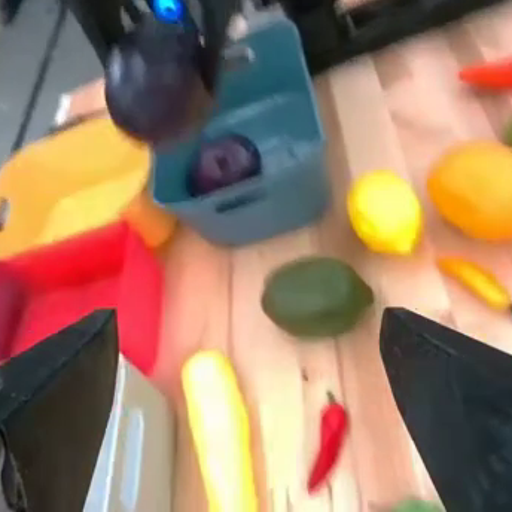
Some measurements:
Sliding the small red chili @ (335, 420) away from the long yellow vegetable @ (219, 423)? Push it left or right, as the camera sees it?
[A] left
[B] right
B
If you covered the left half of this photo with your hand, would most of the lemon @ (384, 207) still be visible?
[A] yes
[B] no
A
If a wiper moved rightward across the whole photo, which would it pass later, the long yellow vegetable @ (219, 423) or the lemon @ (384, 207)?
[A] the long yellow vegetable
[B] the lemon
B
